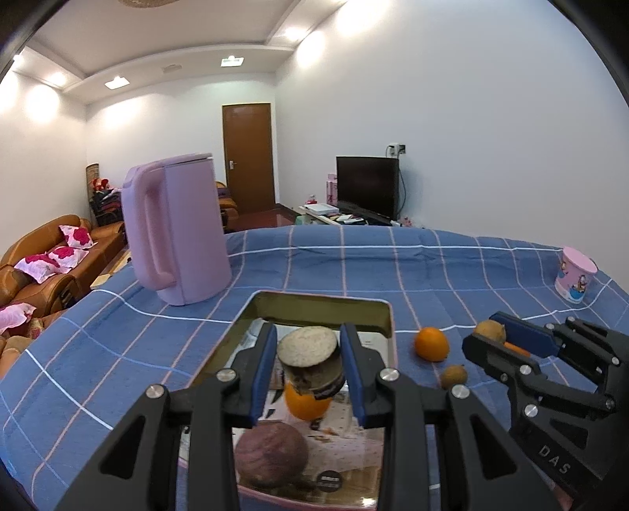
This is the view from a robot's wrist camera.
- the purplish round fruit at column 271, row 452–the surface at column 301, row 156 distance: 340.4 cm
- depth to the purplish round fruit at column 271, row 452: 10.4 cm
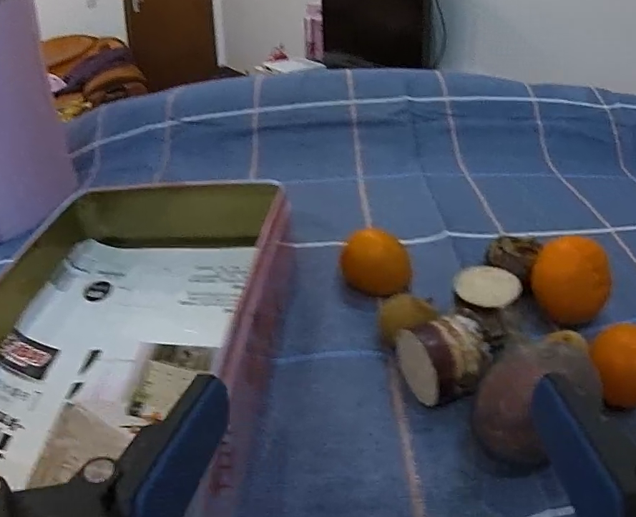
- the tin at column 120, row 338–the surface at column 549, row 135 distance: 39.0 cm
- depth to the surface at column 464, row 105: 37.3 cm
